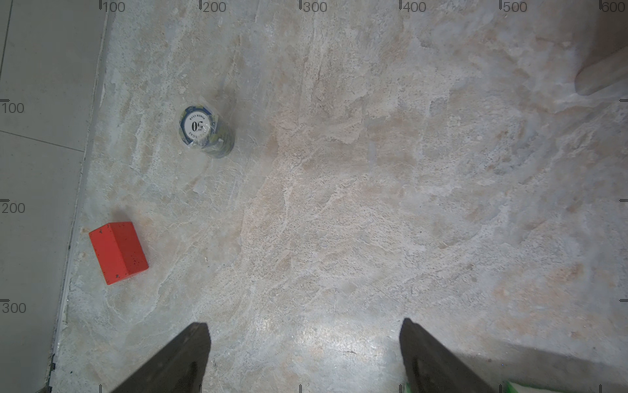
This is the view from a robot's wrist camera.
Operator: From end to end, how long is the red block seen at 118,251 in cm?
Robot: about 5.8 centimeters
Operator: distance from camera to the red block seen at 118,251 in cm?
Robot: about 23.3 centimeters
